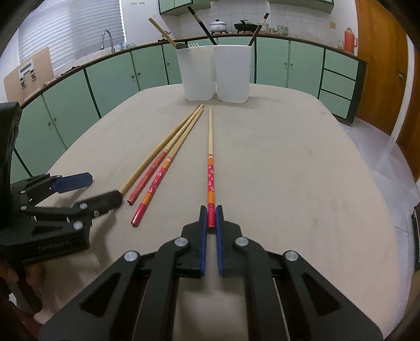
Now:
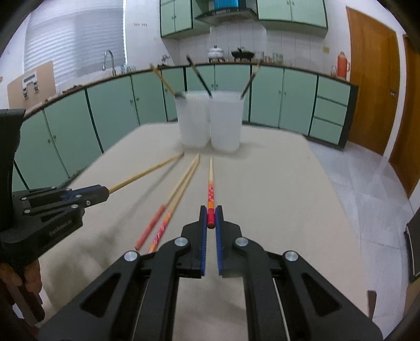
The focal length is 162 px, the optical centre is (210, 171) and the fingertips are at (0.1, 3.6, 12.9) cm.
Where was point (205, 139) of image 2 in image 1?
[211, 93]
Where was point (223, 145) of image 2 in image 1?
[230, 98]
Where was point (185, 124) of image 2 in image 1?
[189, 77]
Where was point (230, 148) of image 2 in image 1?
[237, 101]
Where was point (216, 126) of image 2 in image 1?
[222, 76]
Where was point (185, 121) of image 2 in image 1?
[189, 74]
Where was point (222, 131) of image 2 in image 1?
[229, 81]
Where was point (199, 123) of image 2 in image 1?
[204, 74]
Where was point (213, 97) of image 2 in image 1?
[218, 47]
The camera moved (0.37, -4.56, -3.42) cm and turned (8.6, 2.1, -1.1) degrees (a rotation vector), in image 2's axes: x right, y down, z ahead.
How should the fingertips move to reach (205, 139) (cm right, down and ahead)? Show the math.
In image 1: (211, 93)
Lens distortion: too large to triangulate
Depth by eye ≈ 37.3 cm
Right of the camera ≈ -1.2 cm
Down from the camera ≈ -7.6 cm
Offset = (right, down, depth) − fingertips = (-1.2, -7.6, 37.3) − (0.1, 3.6, 12.9) = (-1.3, -11.2, 24.4) cm
Between the fingers? no
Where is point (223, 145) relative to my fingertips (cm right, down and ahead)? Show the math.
In image 1: (230, 98)
Lens distortion: too large to triangulate
Depth by eye ≈ 35.6 cm
Right of the camera ≈ 2.7 cm
Down from the camera ≈ -5.8 cm
Offset = (right, down, depth) − fingertips = (2.7, -5.8, 35.6) − (0.1, 3.6, 12.9) = (2.6, -9.4, 22.7) cm
Between the fingers? no
